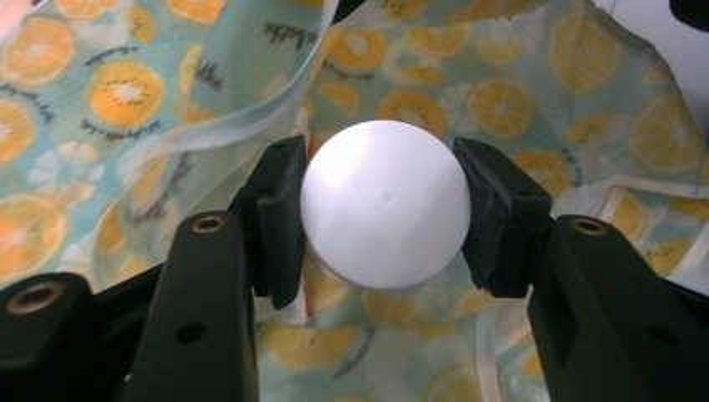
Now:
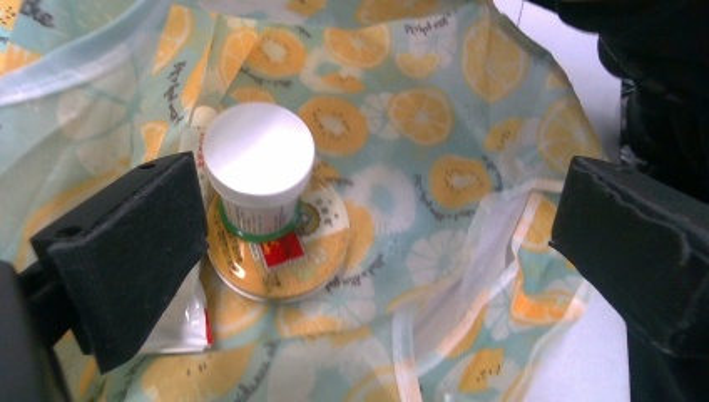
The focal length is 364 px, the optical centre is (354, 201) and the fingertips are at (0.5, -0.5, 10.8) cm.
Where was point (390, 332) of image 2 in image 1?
[474, 332]
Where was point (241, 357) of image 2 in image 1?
[344, 337]
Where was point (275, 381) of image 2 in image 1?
[372, 360]
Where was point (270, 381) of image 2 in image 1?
[368, 359]
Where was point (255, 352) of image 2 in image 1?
[355, 335]
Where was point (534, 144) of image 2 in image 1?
[622, 141]
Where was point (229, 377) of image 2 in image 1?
[335, 352]
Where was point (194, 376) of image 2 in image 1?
[306, 347]
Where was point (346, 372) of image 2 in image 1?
[433, 361]
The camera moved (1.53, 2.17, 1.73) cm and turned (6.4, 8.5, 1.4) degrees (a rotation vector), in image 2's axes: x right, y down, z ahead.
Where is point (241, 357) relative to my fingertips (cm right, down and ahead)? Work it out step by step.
Match in image 1: (344, 337)
Lens distortion: small
Corrected for the turn = (344, 337) rotated by (-6.4, -8.5, -1.4) degrees = (291, 389)
Shift in x = 291 − 241 = 50 px
Pixels from centre = 291 − 354 = -63 px
Depth = (focal length × move right − pixels from centre × move ahead) ÷ shift = (364 × 1.53 − (-63) × 1.73) ÷ 50 = (556.92 − (-108.99)) ÷ 50 = 665.91 ÷ 50 = 13.3 cm
Right of the camera = (x − centre x) × depth ÷ focal length = (241 − 354) × 13.3 ÷ 364 = -4.1 cm
Down from the camera = (y − centre y) × depth ÷ focal length = (357 − 201) × 13.3 ÷ 364 = 5.7 cm
From the fingertips = (right, down, depth) − fingertips = (-4.1, 5.7, 13.3) − (0.5, -0.5, 10.8) = (-4.6, 6.2, 2.5) cm
Would the fingertips close on that exact spot? no
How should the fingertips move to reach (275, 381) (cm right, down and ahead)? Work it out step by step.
Match in image 1: (372, 360)
Lens distortion: small
Corrected for the turn = (372, 360) rotated by (-6.4, -8.5, -1.4) degrees = (322, 412)
Shift in x = 322 − 275 = 47 px
Pixels from centre = 322 − 354 = -32 px
Depth = (focal length × move right − pixels from centre × move ahead) ÷ shift = (364 × 1.53 − (-32) × 1.73) ÷ 47 = (556.92 − (-55.36)) ÷ 47 = 612.28 ÷ 47 = 13.0 cm
Right of the camera = (x − centre x) × depth ÷ focal length = (275 − 354) × 13.0 ÷ 364 = -2.8 cm
Down from the camera = (y − centre y) × depth ÷ focal length = (381 − 201) × 13.0 ÷ 364 = 6.4 cm
From the fingertips = (right, down, depth) − fingertips = (-2.8, 6.4, 13.0) − (0.5, -0.5, 10.8) = (-3.3, 6.9, 2.2) cm
Would the fingertips close on that exact spot? no
